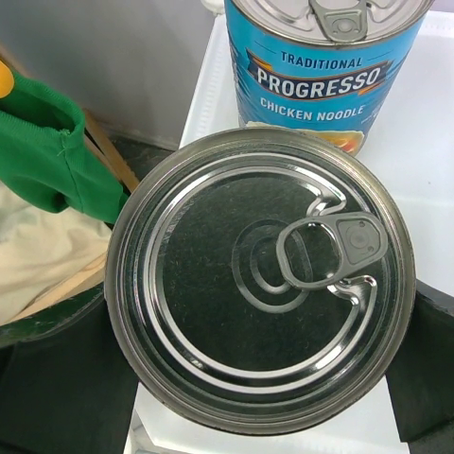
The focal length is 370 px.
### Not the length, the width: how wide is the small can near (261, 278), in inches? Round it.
3 inches, roughly.

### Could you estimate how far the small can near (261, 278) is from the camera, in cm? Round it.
9 centimeters, roughly.

